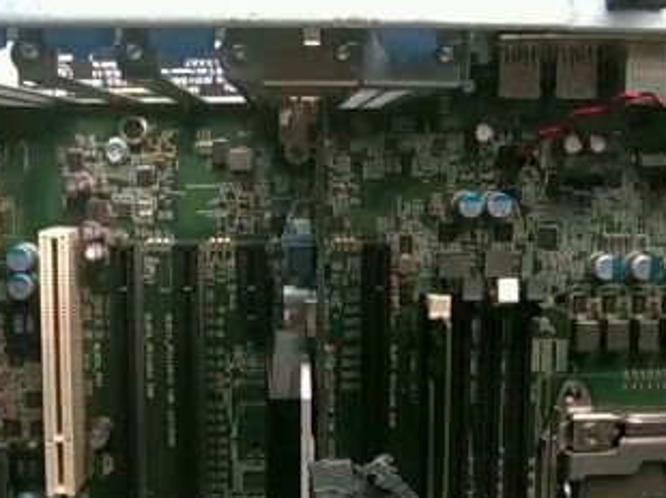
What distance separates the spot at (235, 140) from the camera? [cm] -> ~27.5 cm.
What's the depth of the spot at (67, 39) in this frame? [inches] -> ~6.0 in.
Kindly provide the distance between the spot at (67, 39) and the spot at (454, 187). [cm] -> ~15.6 cm.
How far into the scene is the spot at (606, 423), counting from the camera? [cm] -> ~28.7 cm.
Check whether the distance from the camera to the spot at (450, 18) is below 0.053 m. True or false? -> False.
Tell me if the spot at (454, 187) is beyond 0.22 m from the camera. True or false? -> True.
